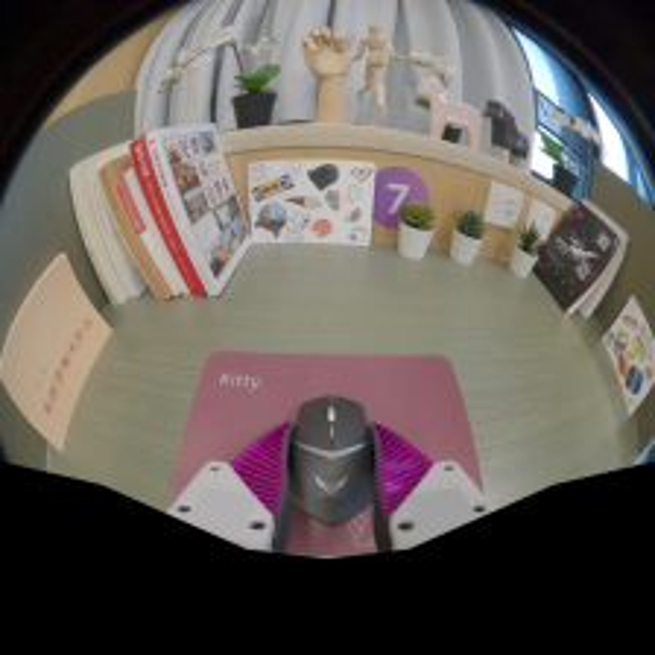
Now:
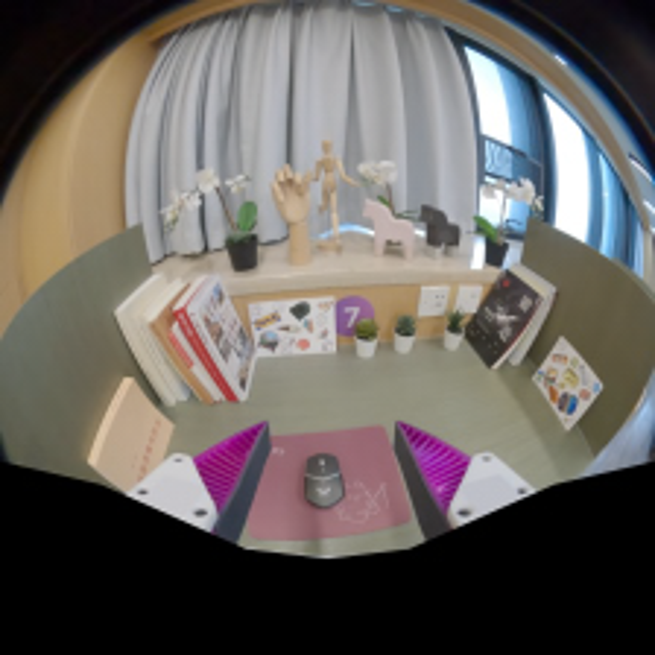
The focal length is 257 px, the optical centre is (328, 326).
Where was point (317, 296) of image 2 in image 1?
[350, 159]
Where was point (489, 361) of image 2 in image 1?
[564, 302]
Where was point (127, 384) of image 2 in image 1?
[55, 262]
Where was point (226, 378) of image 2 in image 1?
[190, 253]
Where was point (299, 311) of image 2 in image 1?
[322, 177]
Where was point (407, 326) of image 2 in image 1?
[474, 224]
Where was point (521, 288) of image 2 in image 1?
[598, 224]
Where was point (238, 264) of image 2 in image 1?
[244, 121]
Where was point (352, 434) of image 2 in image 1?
[394, 365]
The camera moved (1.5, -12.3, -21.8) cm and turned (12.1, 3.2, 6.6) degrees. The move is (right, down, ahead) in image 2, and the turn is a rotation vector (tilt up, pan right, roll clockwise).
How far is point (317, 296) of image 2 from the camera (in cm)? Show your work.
Match in image 1: (350, 159)
Lens distortion: too large to triangulate
Depth ≈ 62.4 cm
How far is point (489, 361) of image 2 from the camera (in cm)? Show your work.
Match in image 1: (564, 302)
Lens distortion: too large to triangulate
Depth ≈ 59.9 cm
